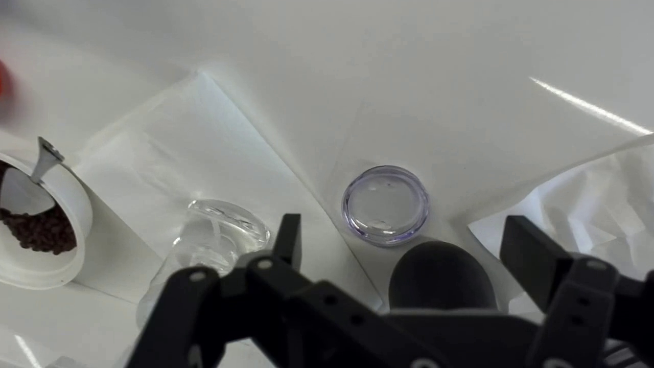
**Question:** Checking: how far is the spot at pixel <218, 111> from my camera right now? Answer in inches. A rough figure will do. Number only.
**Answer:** 12

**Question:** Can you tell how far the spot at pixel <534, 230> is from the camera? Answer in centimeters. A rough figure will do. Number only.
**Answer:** 14

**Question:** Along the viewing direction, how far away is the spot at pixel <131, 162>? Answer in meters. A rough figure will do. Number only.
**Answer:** 0.35

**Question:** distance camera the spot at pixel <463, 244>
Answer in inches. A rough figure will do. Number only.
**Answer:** 14

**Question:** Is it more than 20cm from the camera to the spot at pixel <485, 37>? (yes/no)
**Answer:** yes

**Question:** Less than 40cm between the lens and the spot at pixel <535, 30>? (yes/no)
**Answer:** yes

